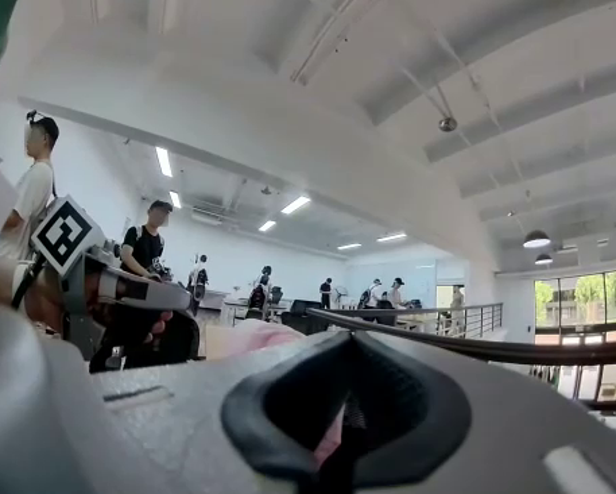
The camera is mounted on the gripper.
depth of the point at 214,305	6.550 meters.
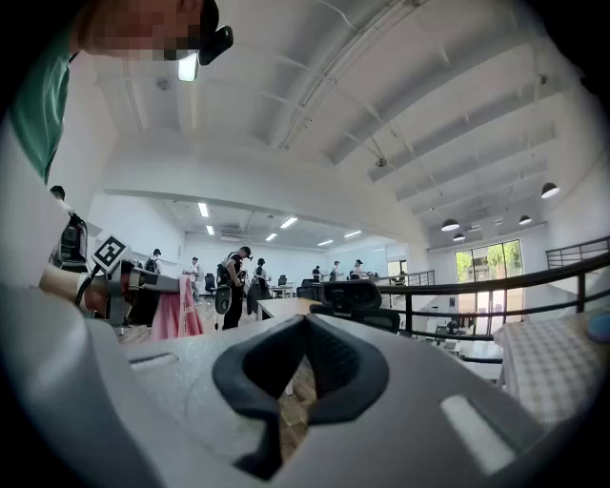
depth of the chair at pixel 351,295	0.695 meters.
